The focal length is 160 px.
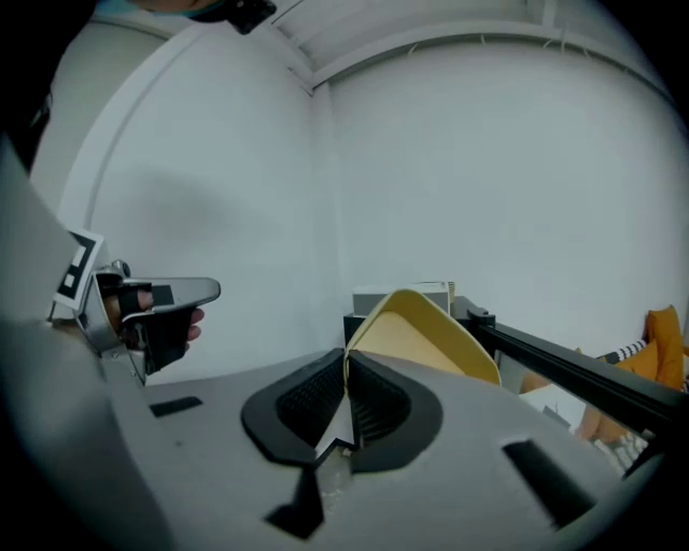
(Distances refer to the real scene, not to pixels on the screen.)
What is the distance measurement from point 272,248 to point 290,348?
1.434ft

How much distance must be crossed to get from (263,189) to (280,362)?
2.359 feet

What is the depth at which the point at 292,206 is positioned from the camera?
74.0 centimetres

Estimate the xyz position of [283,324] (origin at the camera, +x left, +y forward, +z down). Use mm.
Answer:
(262, 645, 218)

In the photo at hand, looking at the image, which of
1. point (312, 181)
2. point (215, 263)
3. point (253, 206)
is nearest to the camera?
point (215, 263)

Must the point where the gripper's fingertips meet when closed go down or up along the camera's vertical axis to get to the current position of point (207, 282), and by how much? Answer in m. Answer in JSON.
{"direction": "up", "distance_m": 0.043}

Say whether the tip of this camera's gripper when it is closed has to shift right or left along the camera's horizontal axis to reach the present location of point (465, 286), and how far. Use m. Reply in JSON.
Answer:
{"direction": "right", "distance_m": 0.502}

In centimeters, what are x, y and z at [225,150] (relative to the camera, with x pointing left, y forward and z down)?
(45.4, 44.3, -46.5)

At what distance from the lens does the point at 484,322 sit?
26.7 cm

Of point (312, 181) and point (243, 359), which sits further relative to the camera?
point (312, 181)

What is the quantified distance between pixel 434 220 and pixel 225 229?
809 millimetres

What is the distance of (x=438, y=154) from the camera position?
1.946 feet

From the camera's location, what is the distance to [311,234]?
2.768 ft

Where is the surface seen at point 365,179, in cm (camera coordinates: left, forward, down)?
(-10.2, 77.2, -48.6)

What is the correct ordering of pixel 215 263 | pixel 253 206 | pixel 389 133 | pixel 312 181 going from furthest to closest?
pixel 312 181
pixel 389 133
pixel 253 206
pixel 215 263

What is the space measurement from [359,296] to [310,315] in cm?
43.9

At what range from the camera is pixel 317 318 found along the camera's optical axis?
82.1cm

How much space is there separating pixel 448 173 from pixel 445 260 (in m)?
0.392

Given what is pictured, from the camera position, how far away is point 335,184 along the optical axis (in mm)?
822

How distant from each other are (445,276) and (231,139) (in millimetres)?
1041

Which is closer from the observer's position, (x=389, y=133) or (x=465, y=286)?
(x=465, y=286)

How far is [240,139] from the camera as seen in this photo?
0.491 metres

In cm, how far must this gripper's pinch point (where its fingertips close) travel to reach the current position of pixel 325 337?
77.8

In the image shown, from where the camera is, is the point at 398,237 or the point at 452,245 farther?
the point at 398,237

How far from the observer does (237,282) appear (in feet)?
1.629

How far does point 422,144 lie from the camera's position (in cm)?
62.3

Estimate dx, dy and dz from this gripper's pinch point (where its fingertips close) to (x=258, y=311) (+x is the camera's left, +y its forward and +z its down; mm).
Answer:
(317, 450, 92)
